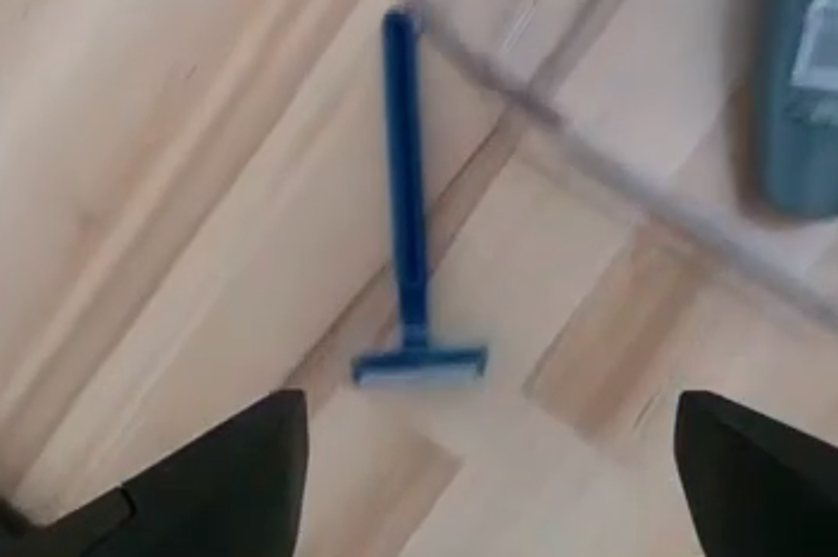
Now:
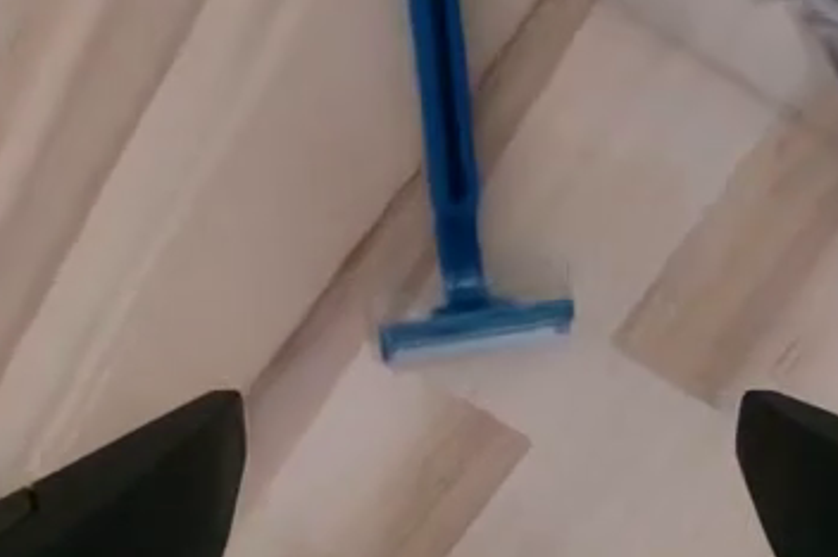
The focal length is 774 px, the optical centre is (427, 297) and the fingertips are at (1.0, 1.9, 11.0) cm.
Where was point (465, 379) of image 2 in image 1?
[413, 408]
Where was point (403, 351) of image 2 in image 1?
[368, 372]
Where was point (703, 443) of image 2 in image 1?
[588, 474]
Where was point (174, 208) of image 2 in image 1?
[222, 278]
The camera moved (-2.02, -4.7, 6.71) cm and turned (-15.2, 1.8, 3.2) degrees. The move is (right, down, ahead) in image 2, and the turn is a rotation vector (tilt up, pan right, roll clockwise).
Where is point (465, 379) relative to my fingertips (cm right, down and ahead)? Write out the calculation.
Same point in image 1: (413, 408)
Lens distortion: small
With the camera's turn undone = (413, 408) rotated by (15.2, -1.8, -3.2) degrees = (389, 203)
Shift in y = 203 - 379 = -176 px
Pixels from centre = 203 - 297 = -94 px
Depth = (focal length * move down - pixels from centre * move ahead) / shift = (774 * (-4.7) - (-94) * 6.71) / (-176) = (-3637.8 - (-630.74)) / (-176) = -3007.06 / (-176) = 17.1 cm
Right of the camera = (x - centre x) * depth / focal length = (465 - 427) * 17.1 / 774 = 0.8 cm
Down from the camera = (y - centre y) * depth / focal length = (379 - 297) * 17.1 / 774 = 1.8 cm
Offset = (right, down, depth) - fingertips = (0.8, 1.8, 17.1) - (1.0, 1.9, 11.0) = (-0.2, -0.1, 6.1) cm
Would closing now pinch that exact spot? no
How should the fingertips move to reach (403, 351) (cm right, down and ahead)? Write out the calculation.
Same point in image 1: (368, 372)
Lens distortion: small
With the camera's turn undone = (368, 372) rotated by (15.2, -1.8, -3.2) degrees = (341, 169)
Shift in y = 169 - 351 = -182 px
Pixels from centre = 169 - 297 = -128 px
Depth = (focal length * move down - pixels from centre * move ahead) / shift = (774 * (-4.7) - (-128) * 6.71) / (-182) = (-3637.8 - (-858.88)) / (-182) = -2778.92 / (-182) = 15.3 cm
Right of the camera = (x - centre x) * depth / focal length = (403 - 427) * 15.3 / 774 = -0.5 cm
Down from the camera = (y - centre y) * depth / focal length = (351 - 297) * 15.3 / 774 = 1.1 cm
Offset = (right, down, depth) - fingertips = (-0.5, 1.1, 15.3) - (1.0, 1.9, 11.0) = (-1.5, -0.8, 4.3) cm
Would closing now pinch that exact spot? no
